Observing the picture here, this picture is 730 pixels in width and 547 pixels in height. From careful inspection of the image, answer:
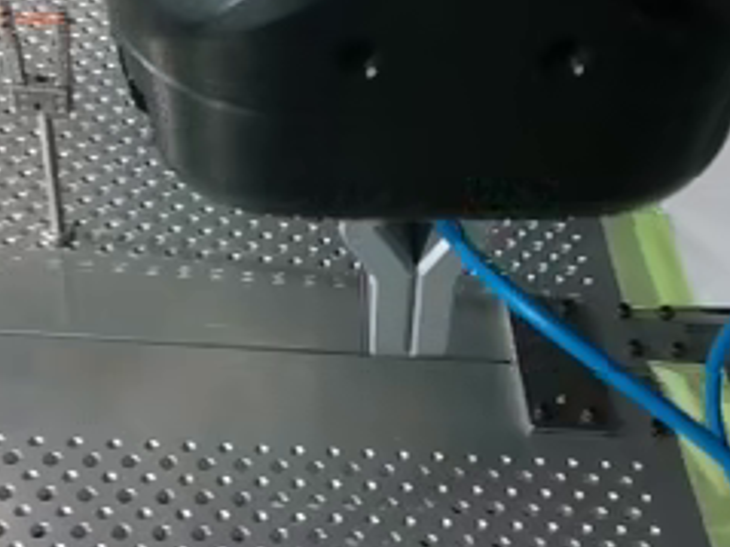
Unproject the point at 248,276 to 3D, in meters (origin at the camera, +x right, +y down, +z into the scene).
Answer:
(-0.074, 0.002, 0.590)

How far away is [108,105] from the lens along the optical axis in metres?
0.67

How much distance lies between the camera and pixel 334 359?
0.56 meters

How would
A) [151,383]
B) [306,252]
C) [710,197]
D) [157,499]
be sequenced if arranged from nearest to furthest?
[157,499], [151,383], [306,252], [710,197]

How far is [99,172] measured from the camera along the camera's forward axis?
2.054 ft

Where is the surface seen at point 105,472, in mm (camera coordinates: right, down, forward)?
(-137, 105, 487)

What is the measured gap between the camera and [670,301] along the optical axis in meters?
0.64

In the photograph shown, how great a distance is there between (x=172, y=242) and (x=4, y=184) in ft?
0.39

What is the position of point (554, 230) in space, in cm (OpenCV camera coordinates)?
(13.5, -3.1, 66.7)

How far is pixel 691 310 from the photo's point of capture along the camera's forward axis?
63.6cm

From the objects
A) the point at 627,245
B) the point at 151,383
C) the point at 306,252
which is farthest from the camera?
the point at 627,245

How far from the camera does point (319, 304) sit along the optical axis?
587 mm

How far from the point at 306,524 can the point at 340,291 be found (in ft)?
0.53

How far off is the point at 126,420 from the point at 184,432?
0.107 feet

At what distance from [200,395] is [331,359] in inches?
3.27

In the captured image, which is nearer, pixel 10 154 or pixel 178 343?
pixel 178 343

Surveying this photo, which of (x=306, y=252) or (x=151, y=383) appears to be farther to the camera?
(x=306, y=252)

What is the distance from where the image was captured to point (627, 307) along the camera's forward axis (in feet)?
2.06

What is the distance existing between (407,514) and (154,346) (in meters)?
0.18

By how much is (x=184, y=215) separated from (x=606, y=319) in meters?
0.29

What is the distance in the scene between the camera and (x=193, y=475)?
0.49 m

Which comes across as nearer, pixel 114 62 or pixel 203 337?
pixel 203 337

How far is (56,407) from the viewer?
506 millimetres
